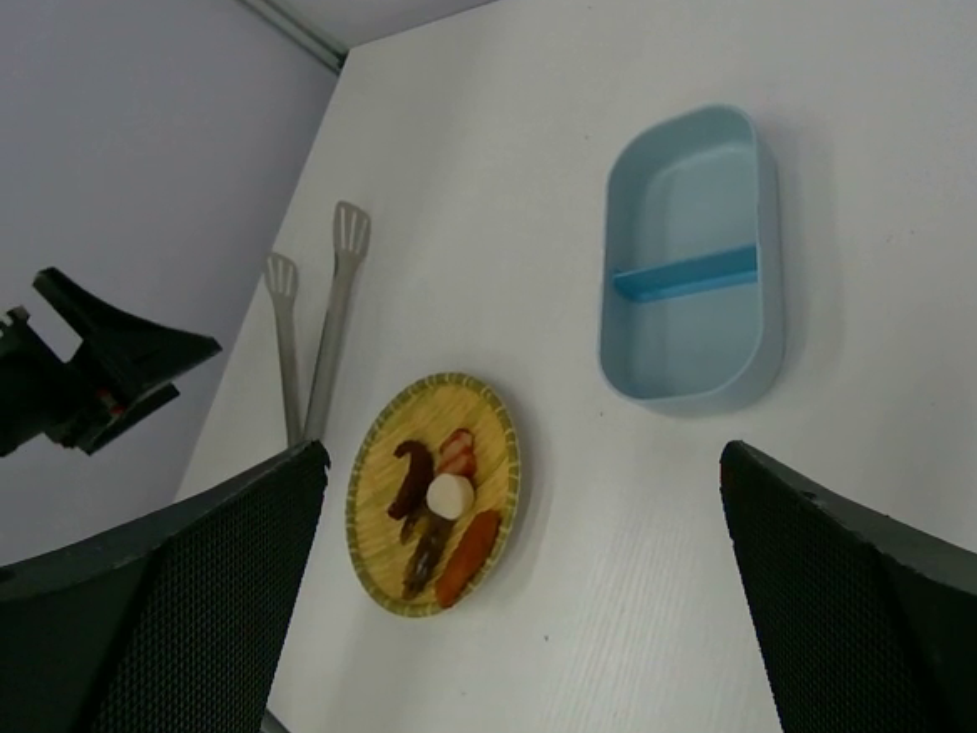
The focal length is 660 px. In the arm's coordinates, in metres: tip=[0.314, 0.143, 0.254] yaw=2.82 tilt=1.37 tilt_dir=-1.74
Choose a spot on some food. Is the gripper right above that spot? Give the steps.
Food: at (470, 556)
Going straight down, the gripper lands at: (817, 572)
Gap right in the image ~ -0.206 m
Gap up in the image ~ 0.025 m
Image right, in the arm's axes = (cos(yaw), sin(yaw)) = (cos(2.82), sin(2.82)) = (-0.949, 0.316)
Image up, in the arm's axes = (-sin(yaw), cos(yaw)) = (-0.316, -0.949)
Move = gap right * image right + gap up * image up = -0.206 * (-0.949, 0.316) + 0.025 * (-0.316, -0.949) = (0.188, -0.089) m
Target = tip + move = (0.314, 0.143) + (0.188, -0.089) = (0.502, 0.054) m
Length of the move = sqrt(0.188**2 + (-0.089)**2) = 0.208 m
Lined up (within 0.02 m)? 0.208 >= 0.02, so no
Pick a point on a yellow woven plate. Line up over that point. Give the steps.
Yellow woven plate: at (437, 405)
Going straight down, the gripper lands at: (817, 572)
Gap right in the image ~ -0.258 m
Gap up in the image ~ 0.146 m
Image right, in the arm's axes = (cos(yaw), sin(yaw)) = (cos(2.82), sin(2.82)) = (-0.949, 0.316)
Image up, in the arm's axes = (-sin(yaw), cos(yaw)) = (-0.316, -0.949)
Move = gap right * image right + gap up * image up = -0.258 * (-0.949, 0.316) + 0.146 * (-0.316, -0.949) = (0.199, -0.220) m
Target = tip + move = (0.314, 0.143) + (0.199, -0.220) = (0.513, -0.077) m
Length of the move = sqrt(0.199**2 + (-0.220)**2) = 0.297 m
Lined up before moving (within 0.02 m)? 0.297 >= 0.02, so no
